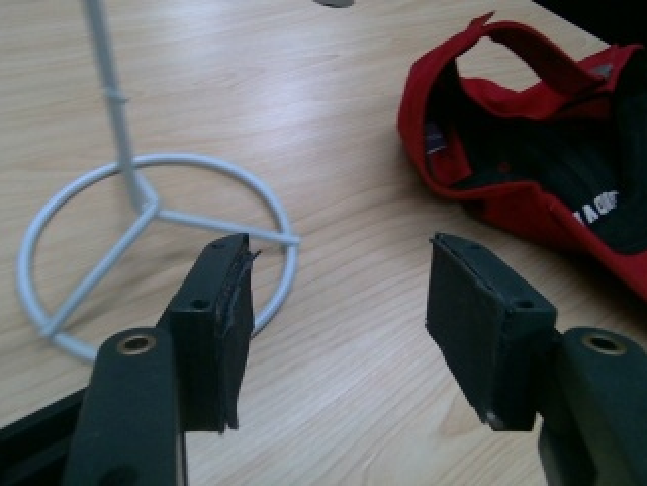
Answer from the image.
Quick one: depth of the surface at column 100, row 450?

5 cm

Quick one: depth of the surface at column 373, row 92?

35 cm

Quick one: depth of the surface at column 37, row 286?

20 cm

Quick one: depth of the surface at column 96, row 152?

26 cm

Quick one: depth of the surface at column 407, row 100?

26 cm

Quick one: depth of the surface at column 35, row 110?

27 cm

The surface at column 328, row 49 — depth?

39 cm

